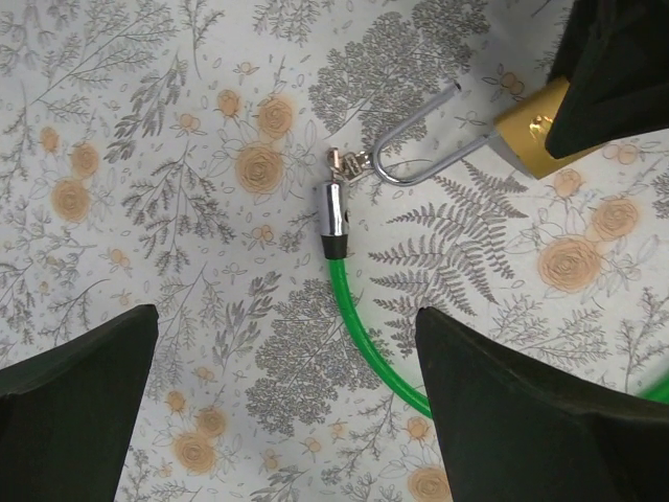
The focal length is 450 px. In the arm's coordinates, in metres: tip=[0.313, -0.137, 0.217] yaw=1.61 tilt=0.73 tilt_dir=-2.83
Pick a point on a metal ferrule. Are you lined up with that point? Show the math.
Metal ferrule: at (331, 198)
Where the gripper would land, going straight down: (352, 234)
Offset right in the picture ~ -0.014 m
Offset up in the picture ~ 0.029 m
Picture right, in the arm's axes = (cos(yaw), sin(yaw)) = (cos(1.61), sin(1.61)) = (-0.039, 0.999)
Picture up, in the arm's axes = (-sin(yaw), cos(yaw)) = (-0.999, -0.039)
Move = offset right * picture right + offset up * picture up = -0.014 * (-0.039, 0.999) + 0.029 * (-0.999, -0.039) = (-0.028, -0.015) m
Target = tip + move = (0.313, -0.137) + (-0.028, -0.015) = (0.285, -0.152) m
Length of the move = sqrt((-0.028)**2 + (-0.015)**2) = 0.032 m
Lined up (within 0.02 m)? 0.032 >= 0.02, so no
